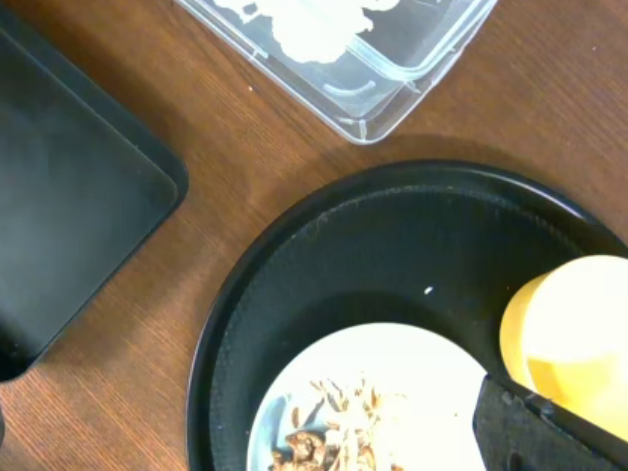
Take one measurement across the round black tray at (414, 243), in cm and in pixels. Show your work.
Physical size ≈ 31.1 cm
Opposite edges: (188, 391), (572, 203)
Size in pixels = √((572 - 188)² + (391 - 203)²) = 428 px
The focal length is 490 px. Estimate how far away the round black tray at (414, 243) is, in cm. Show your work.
Depth = focal length × physical size / size in pixels = 490 × 31.1 / 428 = 35.6 cm
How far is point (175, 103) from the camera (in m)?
0.369
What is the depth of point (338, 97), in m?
0.371
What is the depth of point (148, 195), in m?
0.355
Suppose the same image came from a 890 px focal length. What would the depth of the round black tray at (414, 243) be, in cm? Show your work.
Depth = focal length × physical size / size in pixels = 890 × 31.1 / 428 = 64.7 cm
